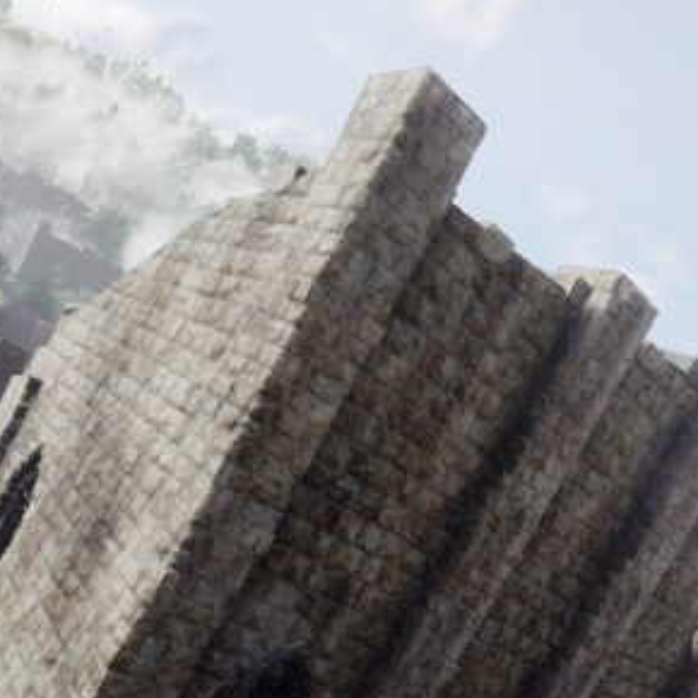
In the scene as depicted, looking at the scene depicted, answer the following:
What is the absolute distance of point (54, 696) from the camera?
10245 millimetres

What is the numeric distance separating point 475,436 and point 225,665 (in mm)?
5531

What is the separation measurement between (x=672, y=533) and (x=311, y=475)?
8.61 m

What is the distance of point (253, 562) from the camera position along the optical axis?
10691mm

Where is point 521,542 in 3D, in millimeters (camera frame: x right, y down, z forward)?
(2967, 3455, 13707)

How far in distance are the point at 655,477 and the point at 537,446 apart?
405 cm

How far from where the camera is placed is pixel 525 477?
13407mm

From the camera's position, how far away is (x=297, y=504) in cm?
1140

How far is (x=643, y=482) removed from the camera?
52.2ft

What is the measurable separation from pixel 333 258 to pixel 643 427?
26.5 feet

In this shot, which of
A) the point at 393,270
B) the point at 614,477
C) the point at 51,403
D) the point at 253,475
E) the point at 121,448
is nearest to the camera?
the point at 253,475

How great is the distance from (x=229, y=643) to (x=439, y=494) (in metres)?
4.26

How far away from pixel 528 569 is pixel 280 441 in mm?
6556

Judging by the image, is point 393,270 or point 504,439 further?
point 504,439

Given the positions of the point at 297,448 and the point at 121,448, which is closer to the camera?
the point at 297,448

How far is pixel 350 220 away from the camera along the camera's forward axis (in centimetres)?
1057

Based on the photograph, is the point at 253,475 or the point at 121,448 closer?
the point at 253,475

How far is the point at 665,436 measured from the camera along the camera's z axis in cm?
1593

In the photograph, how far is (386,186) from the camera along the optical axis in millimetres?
10768

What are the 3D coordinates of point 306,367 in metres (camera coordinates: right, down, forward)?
(-0.60, 0.29, 10.58)

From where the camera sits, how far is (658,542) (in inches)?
628

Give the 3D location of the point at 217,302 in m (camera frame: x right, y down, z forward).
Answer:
(-2.23, -0.73, 12.96)

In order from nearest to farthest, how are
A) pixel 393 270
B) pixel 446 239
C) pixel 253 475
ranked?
pixel 253 475, pixel 393 270, pixel 446 239
